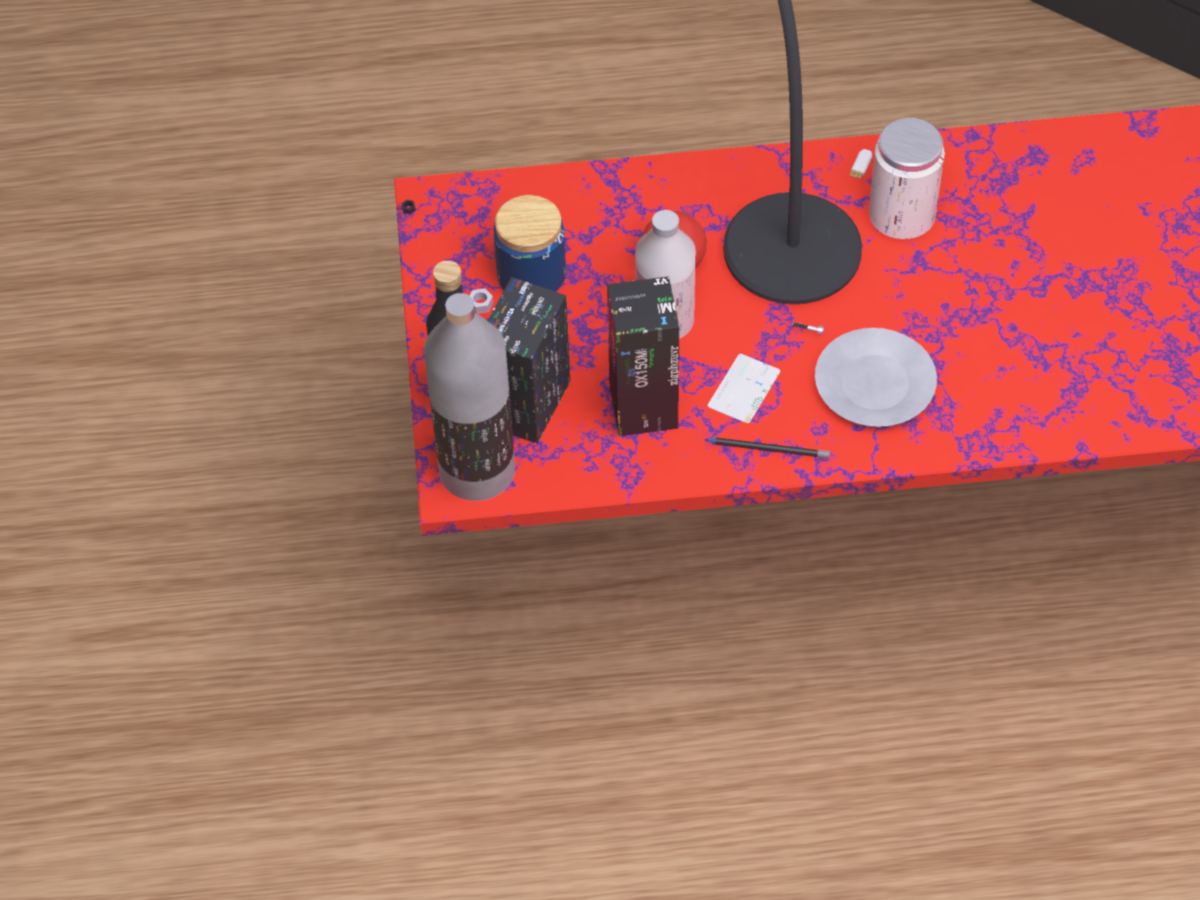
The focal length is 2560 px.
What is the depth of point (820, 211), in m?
3.128
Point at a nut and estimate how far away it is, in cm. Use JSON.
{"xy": [484, 296], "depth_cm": 307.7}
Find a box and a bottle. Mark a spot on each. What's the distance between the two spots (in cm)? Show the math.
Box: at (643, 355), depth: about 284.2 cm
Bottle: at (470, 402), depth: about 276.0 cm
Difference in the image plane: about 19.6 cm
Depth difference = 284.2 - 276.0 = 8.2 cm
Total distance = sqrt(difference in the image plane^2 + depth difference^2) = sqrt(19.6^2 + 8.2^2) = 21.2 cm
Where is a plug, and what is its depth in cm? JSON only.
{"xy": [861, 164], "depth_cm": 318.0}
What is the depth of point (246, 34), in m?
4.191
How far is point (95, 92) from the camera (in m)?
4.126
